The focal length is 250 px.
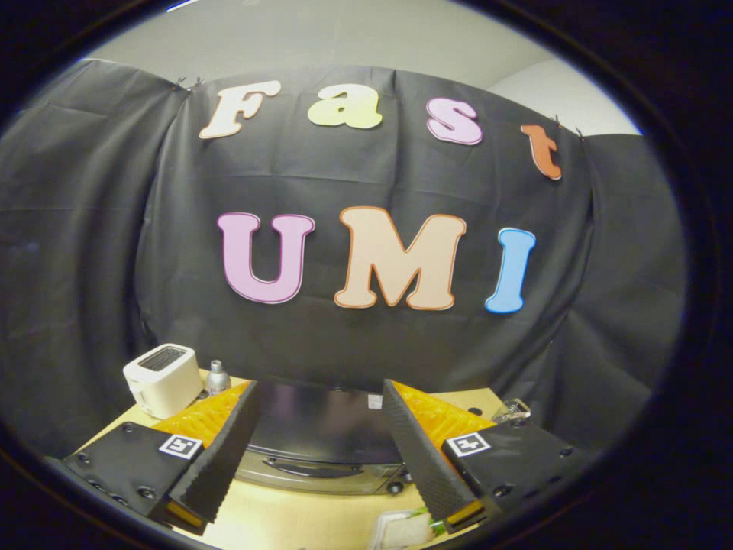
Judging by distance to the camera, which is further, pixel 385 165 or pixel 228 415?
pixel 385 165

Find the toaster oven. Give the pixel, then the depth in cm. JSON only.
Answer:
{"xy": [321, 428], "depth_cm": 32.2}

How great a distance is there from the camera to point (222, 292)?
2.230 ft

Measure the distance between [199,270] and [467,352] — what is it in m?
0.918

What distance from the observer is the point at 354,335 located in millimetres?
709

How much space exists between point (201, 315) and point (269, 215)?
1.432ft

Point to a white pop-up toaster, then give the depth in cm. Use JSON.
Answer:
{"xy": [163, 377], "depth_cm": 37.1}

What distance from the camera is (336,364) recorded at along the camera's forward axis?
0.719 meters

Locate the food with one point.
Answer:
(405, 527)

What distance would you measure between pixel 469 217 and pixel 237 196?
69.1cm

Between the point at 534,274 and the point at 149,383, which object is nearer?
the point at 149,383

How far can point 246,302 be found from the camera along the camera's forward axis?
2.254ft

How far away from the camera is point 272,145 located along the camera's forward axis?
24.82 inches

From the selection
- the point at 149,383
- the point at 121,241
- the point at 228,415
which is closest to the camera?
the point at 228,415

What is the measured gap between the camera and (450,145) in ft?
2.141

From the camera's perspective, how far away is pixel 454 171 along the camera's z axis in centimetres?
66.2

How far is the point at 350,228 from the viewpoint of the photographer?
2.154ft

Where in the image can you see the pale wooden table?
(291, 520)

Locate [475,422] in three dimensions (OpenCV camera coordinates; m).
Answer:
(0.053, 0.074, 0.086)

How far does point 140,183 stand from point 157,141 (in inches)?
8.30

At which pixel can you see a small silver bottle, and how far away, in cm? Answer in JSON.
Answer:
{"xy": [217, 376], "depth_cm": 45.1}

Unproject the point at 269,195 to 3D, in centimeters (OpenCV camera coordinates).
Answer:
(-27.0, -26.6, 65.0)
